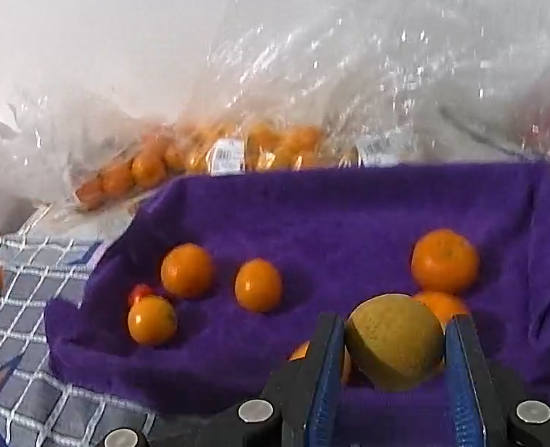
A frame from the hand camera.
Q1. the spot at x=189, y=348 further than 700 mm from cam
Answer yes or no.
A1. no

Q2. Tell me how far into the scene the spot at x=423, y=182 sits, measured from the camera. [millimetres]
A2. 329

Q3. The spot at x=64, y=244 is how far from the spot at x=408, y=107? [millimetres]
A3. 378

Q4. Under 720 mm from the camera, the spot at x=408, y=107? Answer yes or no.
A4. yes

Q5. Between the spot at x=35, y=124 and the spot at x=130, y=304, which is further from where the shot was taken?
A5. spot at x=35, y=124

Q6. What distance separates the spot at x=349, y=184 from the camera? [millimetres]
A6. 354

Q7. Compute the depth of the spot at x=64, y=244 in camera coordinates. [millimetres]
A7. 455

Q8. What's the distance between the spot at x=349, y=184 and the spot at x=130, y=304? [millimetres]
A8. 195

